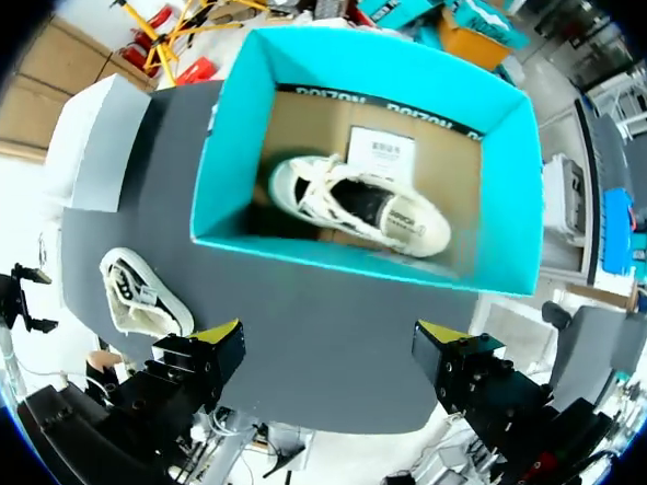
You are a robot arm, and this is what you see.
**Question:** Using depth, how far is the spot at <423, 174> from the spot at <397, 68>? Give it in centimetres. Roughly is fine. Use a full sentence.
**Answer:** A string stretched from the spot at <423, 174> to the spot at <397, 68> would measure 18 cm.

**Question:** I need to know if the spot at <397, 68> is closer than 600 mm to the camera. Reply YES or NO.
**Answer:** YES

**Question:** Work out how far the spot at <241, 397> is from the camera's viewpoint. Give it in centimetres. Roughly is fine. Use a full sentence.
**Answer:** From the viewpoint of this photo, the spot at <241, 397> is 37 cm away.

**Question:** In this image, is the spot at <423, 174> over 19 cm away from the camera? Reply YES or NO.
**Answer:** YES

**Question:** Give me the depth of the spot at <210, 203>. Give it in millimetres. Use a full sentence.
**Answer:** From the viewpoint of this photo, the spot at <210, 203> is 230 mm away.

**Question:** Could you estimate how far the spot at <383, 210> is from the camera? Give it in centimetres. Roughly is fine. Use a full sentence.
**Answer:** The range from the camera to the spot at <383, 210> is 26 cm.

